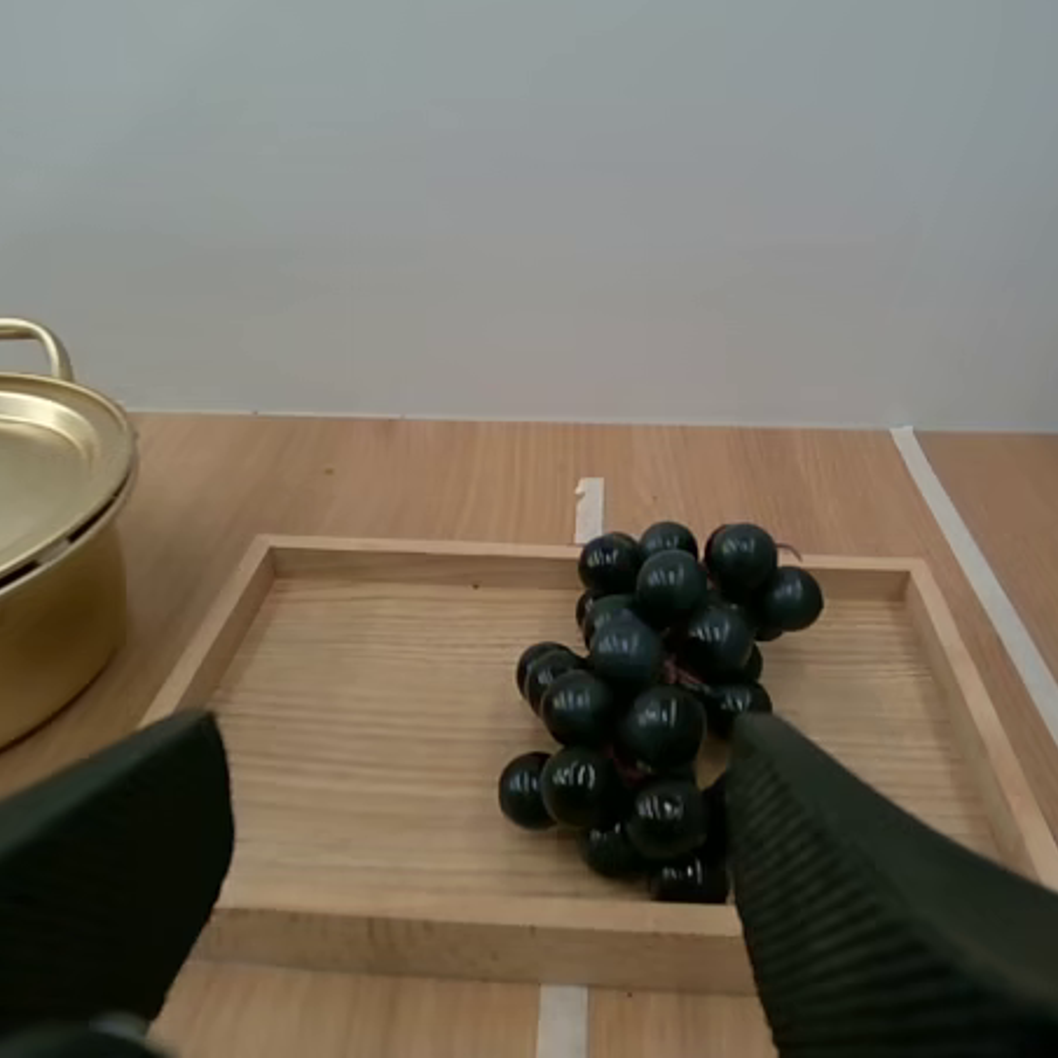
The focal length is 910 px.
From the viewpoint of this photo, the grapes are twenty-three centimetres away.
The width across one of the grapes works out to two centimetres.
